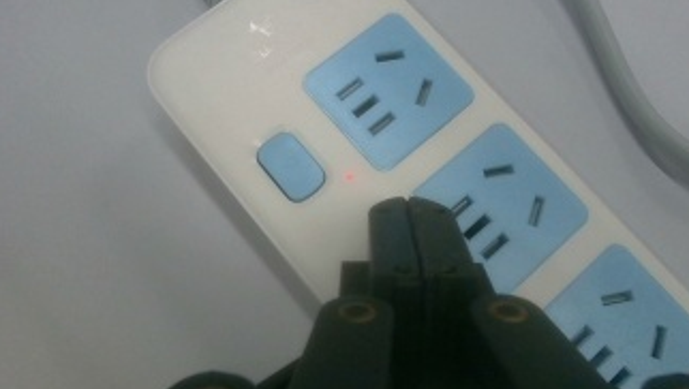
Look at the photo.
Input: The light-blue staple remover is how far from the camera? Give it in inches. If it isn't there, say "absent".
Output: absent
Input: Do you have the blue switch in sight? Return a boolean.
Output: true
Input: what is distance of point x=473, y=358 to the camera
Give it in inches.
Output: 2.7
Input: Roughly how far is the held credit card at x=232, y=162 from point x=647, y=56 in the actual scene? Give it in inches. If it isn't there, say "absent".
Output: absent
